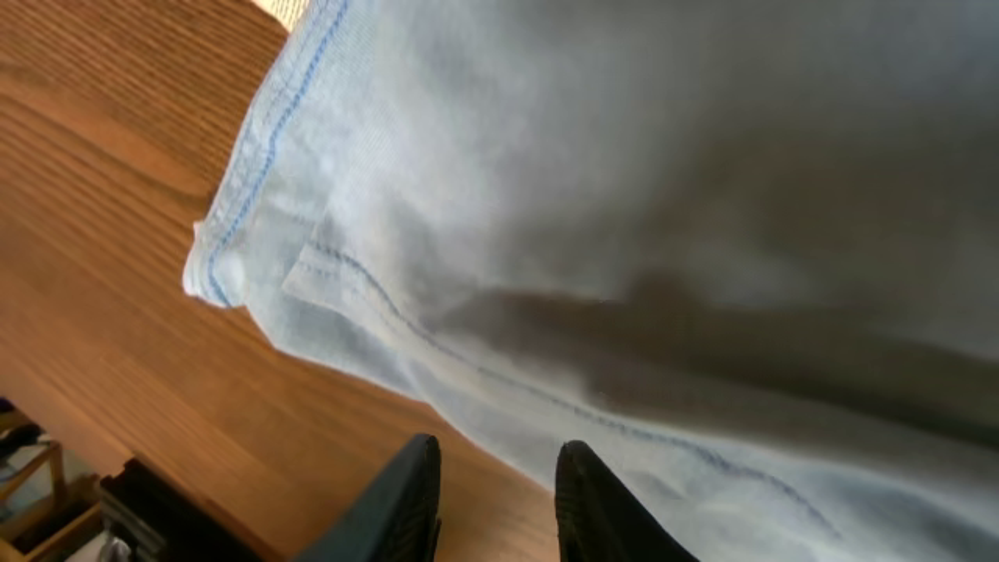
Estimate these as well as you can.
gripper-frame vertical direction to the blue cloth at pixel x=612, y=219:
up
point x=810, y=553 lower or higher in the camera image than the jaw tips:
lower
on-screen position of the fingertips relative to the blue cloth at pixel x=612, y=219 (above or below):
below
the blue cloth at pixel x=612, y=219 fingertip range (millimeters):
54
